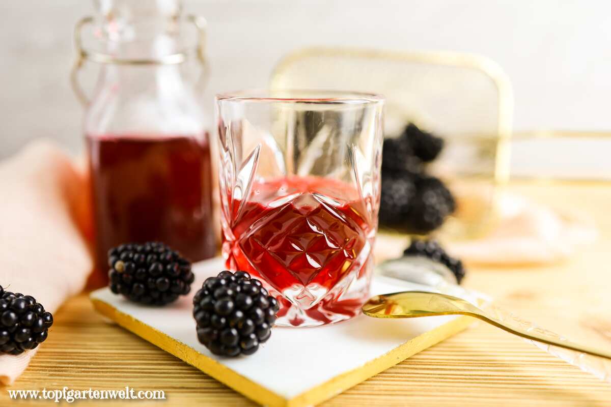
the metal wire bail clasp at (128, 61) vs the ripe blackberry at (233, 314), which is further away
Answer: the metal wire bail clasp
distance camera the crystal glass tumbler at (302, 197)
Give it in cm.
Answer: ~25.3 centimeters
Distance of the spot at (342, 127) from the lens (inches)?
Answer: ~9.8 inches
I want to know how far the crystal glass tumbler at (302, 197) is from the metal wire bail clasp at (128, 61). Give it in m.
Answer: ~0.090 meters
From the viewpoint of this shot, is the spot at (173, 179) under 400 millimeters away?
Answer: yes
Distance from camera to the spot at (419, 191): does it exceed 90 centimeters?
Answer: no
